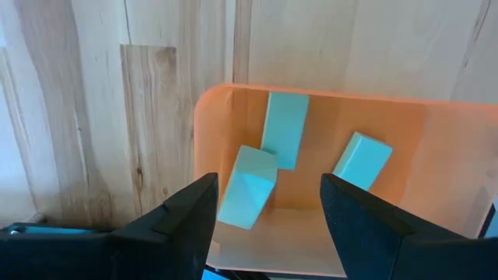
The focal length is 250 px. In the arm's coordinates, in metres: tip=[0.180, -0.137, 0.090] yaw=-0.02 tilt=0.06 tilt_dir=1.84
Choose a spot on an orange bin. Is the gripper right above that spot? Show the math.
Orange bin: at (311, 93)
Going straight down, the gripper lands at: (266, 133)
Error right in the image ≈ 0.036 m
Error up in the image ≈ 0.030 m
Image right, in the arm's axes = (cos(yaw), sin(yaw)) = (cos(-0.02), sin(-0.02)) = (1.000, -0.020)
Image up, in the arm's axes = (-sin(yaw), cos(yaw)) = (0.020, 1.000)
Move = error right · image right + error up · image up = 0.036 · (1.000, -0.020) + 0.030 · (0.020, 1.000) = (0.037, 0.029) m
Goal = tip + move = (0.180, -0.137) + (0.037, 0.029) = (0.217, -0.108) m
Distance to move = √(0.037² + 0.029²) = 0.047 m
Lined up (within 0.02 m)? 0.047 ≥ 0.02, so no
